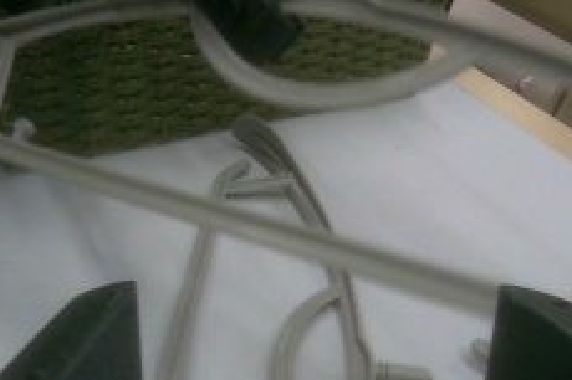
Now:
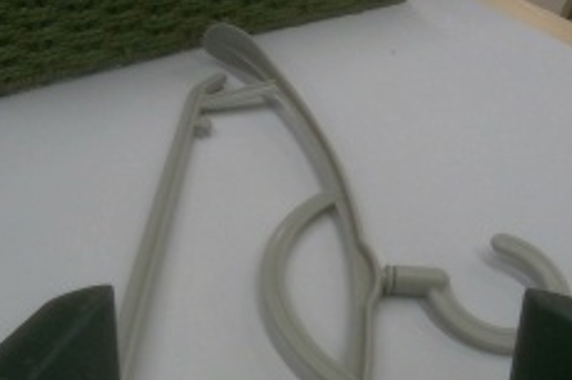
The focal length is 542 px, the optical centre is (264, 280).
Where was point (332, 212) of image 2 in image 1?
[336, 305]
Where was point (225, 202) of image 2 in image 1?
[244, 288]
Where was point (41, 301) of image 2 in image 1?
hidden
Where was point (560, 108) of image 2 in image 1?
[543, 215]
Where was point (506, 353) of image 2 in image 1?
out of view
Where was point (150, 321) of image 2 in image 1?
out of view
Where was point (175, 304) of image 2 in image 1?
out of view
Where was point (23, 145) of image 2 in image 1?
[69, 218]
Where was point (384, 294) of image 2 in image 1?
out of view
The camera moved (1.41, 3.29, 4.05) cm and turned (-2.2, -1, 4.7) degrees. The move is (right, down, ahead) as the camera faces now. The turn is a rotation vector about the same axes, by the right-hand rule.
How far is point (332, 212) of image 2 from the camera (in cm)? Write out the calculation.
In image 1: (336, 305)
Lens distortion: small
Corrected for the turn = (336, 305) rotated by (2.2, 1, -4.7) degrees = (347, 278)
Parallax in y = 278 - 212 = 66 px
Pixels from centre = 278 - 280 = -2 px
Depth = (focal length * move down - pixels from centre * move ahead) / parallax = (542 * 3.29 - (-2) * 4.05) / 66 = (1783.18 - (-8.1)) / 66 = 1791.28 / 66 = 27.1 cm
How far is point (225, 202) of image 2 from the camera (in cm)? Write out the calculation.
In image 1: (244, 288)
Lens distortion: small
Corrected for the turn = (244, 288) rotated by (2.2, 1, -4.7) degrees = (253, 268)
Parallax in y = 268 - 202 = 66 px
Pixels from centre = 268 - 280 = -12 px
Depth = (focal length * move down - pixels from centre * move ahead) / parallax = (542 * 3.29 - (-12) * 4.05) / 66 = (1783.18 - (-48.6)) / 66 = 1831.78 / 66 = 27.8 cm
